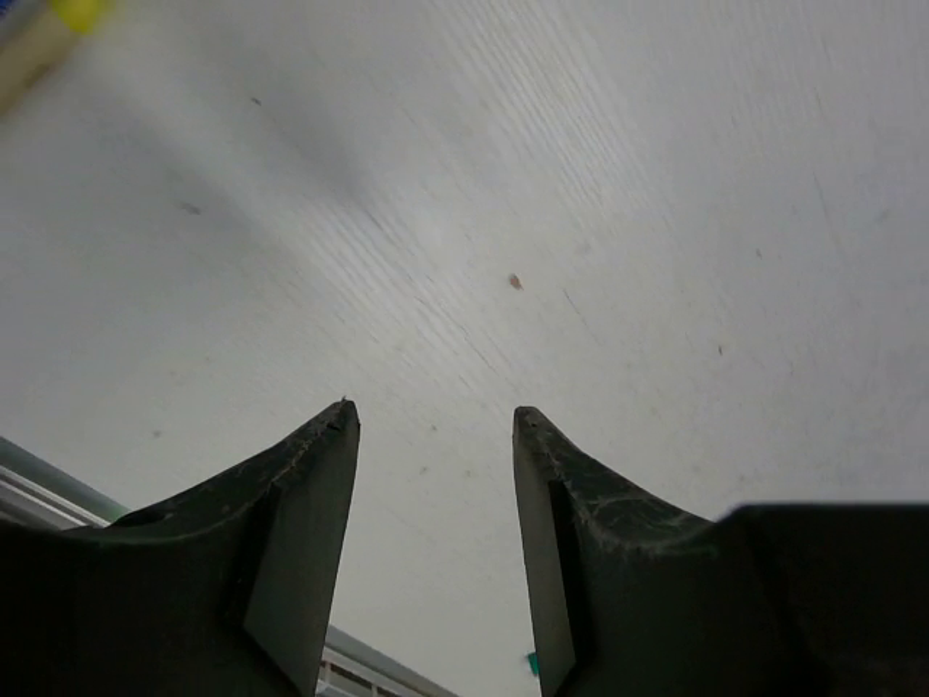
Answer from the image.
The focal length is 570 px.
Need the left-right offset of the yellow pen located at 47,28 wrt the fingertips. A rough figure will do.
Something like 11cm to the left.
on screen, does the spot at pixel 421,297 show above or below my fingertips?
In the photo, the spot at pixel 421,297 is above the fingertips.
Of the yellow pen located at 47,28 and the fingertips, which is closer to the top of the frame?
The yellow pen located at 47,28 is nearer the top of the frame than the fingertips.
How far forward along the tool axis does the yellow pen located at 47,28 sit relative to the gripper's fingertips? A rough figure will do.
Something like 8cm.
